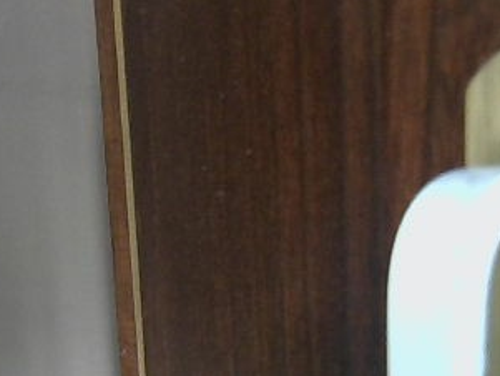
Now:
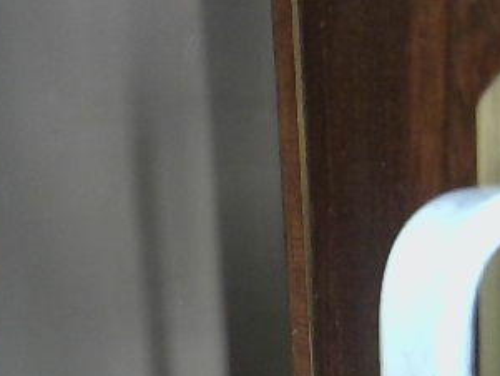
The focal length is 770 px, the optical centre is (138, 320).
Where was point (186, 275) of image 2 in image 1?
out of view
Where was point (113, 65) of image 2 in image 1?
out of view
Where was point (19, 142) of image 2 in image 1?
out of view
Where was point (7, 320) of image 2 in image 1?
out of view
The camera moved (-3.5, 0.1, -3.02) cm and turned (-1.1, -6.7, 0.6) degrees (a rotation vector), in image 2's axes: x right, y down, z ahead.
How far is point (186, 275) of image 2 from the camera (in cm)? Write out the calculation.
Match in image 1: out of view, so can't triangulate
Estimated depth ≈ 27.2 cm
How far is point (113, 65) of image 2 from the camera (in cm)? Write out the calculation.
Match in image 1: out of view, so can't triangulate
Estimated depth ≈ 25.1 cm
